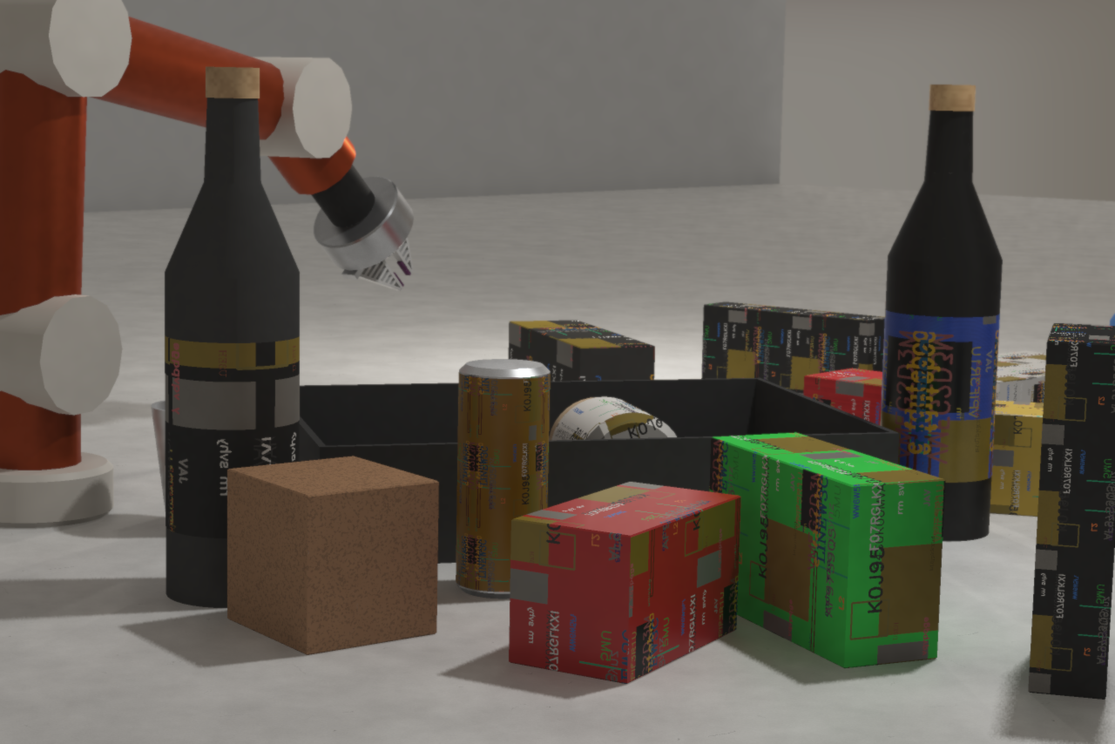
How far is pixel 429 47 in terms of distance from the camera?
540.1cm

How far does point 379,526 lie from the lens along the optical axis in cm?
108.9

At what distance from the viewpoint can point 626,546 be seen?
3.359ft

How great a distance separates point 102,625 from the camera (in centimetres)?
112.4

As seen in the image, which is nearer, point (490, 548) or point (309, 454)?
point (490, 548)

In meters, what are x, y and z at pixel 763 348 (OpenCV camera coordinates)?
(0.197, -0.023, 1.986)

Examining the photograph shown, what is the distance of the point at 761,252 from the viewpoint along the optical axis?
385.3 centimetres

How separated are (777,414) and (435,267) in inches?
73.47

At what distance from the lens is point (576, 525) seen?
1.043 meters

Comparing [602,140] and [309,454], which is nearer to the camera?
[309,454]

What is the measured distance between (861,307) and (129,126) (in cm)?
228.8

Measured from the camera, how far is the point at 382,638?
3.606 feet

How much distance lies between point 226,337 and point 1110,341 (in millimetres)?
472

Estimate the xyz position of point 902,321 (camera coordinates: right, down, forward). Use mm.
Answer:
(229, -33, 1375)

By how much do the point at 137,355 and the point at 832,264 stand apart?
167.8 centimetres

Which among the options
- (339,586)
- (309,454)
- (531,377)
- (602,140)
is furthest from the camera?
(602,140)

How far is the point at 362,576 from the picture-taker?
1087 mm
